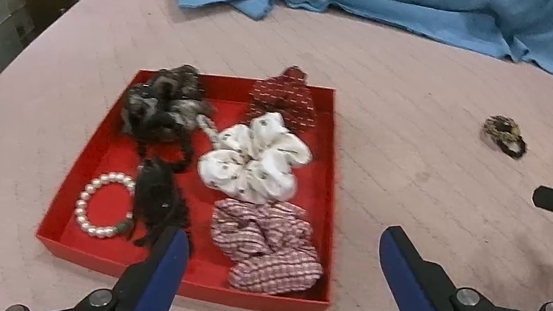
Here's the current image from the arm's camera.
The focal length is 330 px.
To centre the red tray at (109, 150) by extending the frame, which side should I extend, right or left?

left

If the robot kept only the right half of the image, would the part of the red tray at (109, 150) still be visible?

no

